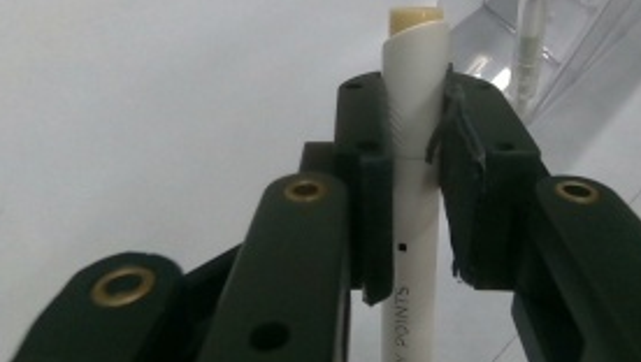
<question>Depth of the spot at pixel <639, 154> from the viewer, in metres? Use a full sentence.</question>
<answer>Relative to the camera, the spot at pixel <639, 154> sits at a depth of 0.205 metres.</answer>
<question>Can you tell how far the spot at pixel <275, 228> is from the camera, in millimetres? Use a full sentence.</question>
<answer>Seen from the camera, the spot at pixel <275, 228> lies at a depth of 73 millimetres.</answer>
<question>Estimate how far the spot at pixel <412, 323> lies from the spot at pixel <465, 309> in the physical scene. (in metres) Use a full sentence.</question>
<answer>Measured point to point, the spot at pixel <465, 309> and the spot at pixel <412, 323> are 0.069 metres apart.</answer>
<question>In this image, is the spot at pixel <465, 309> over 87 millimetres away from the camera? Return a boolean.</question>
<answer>true</answer>
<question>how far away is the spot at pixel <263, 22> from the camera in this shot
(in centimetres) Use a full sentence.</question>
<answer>In this image, the depth of the spot at pixel <263, 22> is roughly 24.2 centimetres.</answer>
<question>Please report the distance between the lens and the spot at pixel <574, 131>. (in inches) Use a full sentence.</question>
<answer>From the viewpoint of this photo, the spot at pixel <574, 131> is 8.3 inches away.</answer>
